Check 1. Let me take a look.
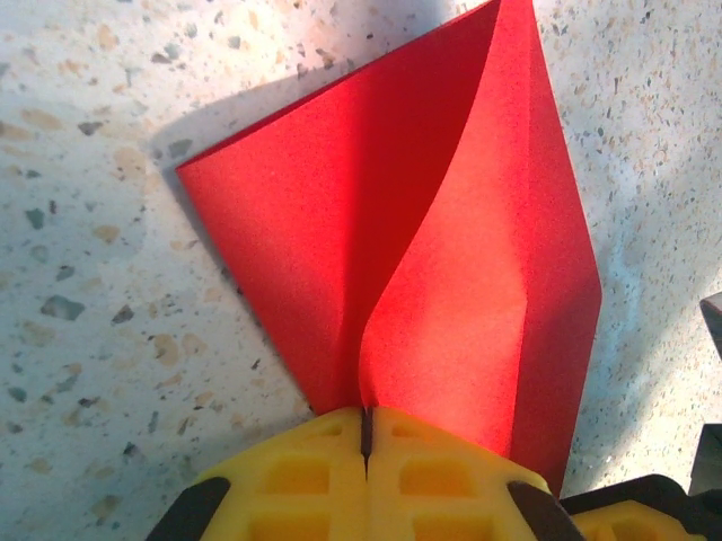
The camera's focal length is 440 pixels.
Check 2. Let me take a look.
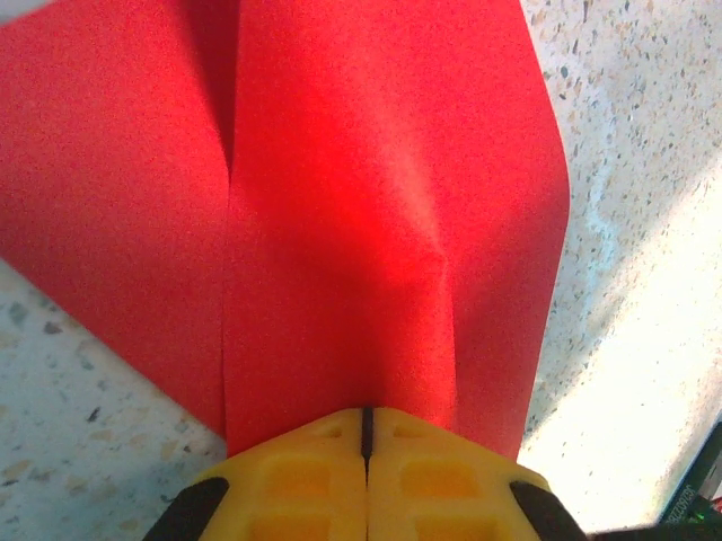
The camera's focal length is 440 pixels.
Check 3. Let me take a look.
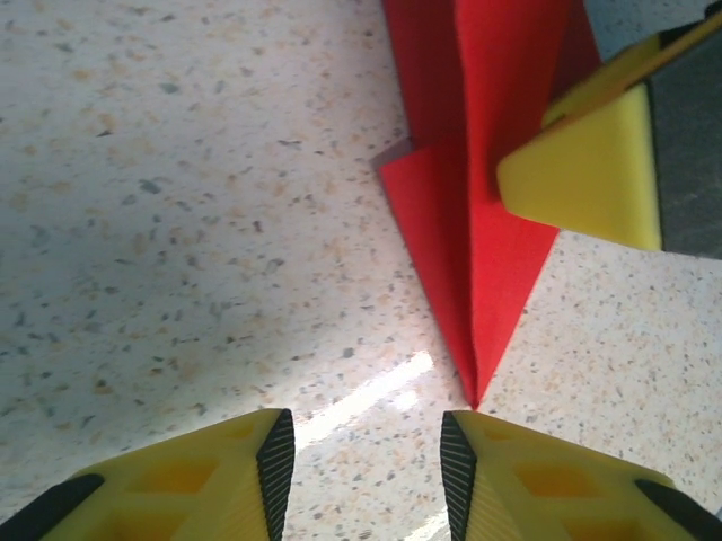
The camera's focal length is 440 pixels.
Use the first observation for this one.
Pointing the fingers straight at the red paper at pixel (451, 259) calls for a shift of 0.02 m right and 0.03 m up.
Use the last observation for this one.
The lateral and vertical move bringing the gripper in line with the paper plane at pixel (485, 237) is 0.04 m right and 0.02 m up.
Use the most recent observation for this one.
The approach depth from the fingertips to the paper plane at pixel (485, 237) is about 0.06 m.
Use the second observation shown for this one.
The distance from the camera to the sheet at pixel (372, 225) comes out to 0.08 m.
